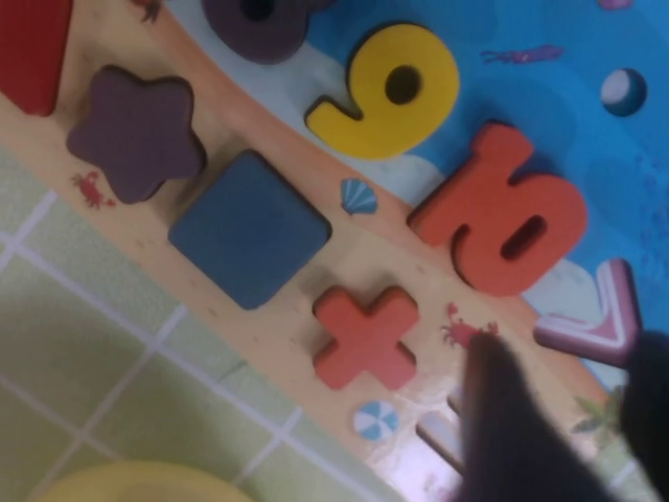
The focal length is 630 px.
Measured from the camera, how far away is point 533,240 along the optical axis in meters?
0.17

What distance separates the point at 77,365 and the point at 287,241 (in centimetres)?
7.4

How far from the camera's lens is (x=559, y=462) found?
0.07m

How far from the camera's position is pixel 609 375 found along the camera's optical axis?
0.612 feet

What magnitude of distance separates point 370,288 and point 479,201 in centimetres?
3.8

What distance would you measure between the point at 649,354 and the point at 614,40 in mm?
91

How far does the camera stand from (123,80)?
15.7cm

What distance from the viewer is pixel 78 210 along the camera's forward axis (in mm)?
172

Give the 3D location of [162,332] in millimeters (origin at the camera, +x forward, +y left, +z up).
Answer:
(182, 47, -21)

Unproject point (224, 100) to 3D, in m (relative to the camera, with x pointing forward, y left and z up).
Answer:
(0.165, 0.026, 0.041)

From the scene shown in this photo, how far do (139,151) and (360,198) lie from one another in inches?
2.30

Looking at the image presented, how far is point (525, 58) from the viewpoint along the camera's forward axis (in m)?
0.16

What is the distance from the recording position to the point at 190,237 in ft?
0.55

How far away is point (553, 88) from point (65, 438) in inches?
6.74

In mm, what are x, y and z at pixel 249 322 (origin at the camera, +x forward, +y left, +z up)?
(181, 22, -19)

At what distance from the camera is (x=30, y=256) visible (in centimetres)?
17.7

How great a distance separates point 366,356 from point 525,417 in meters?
0.10

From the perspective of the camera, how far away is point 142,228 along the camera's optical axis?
173 millimetres
